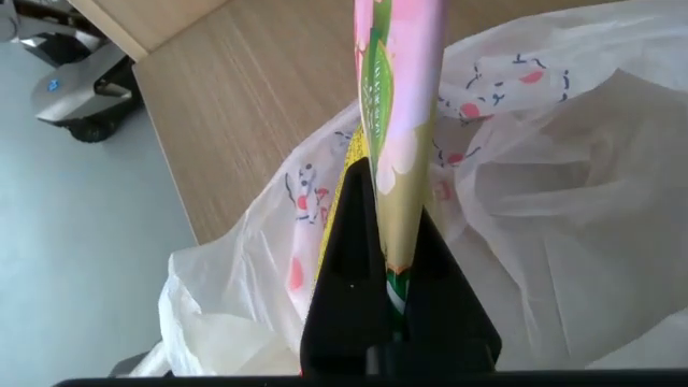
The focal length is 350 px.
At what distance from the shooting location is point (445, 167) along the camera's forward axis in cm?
25.5

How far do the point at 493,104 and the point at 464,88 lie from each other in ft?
0.07

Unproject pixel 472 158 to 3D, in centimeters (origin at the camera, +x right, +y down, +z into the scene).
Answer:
(9.4, -2.3, 25.0)

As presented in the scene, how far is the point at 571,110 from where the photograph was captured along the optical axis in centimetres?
23.7

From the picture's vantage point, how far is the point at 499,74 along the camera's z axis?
0.21 meters

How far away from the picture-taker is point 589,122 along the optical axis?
235 mm

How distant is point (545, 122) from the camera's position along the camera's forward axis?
243 mm

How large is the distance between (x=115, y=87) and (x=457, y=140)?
132.9 cm

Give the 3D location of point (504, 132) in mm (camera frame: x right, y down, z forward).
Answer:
(115, -41, 246)

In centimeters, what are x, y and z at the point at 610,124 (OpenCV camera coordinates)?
(17.9, -4.4, 23.1)

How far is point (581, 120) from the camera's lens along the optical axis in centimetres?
23.6

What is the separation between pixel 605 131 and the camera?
232 millimetres

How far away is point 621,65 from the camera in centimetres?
17.2

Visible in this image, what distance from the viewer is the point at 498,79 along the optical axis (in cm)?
20.6
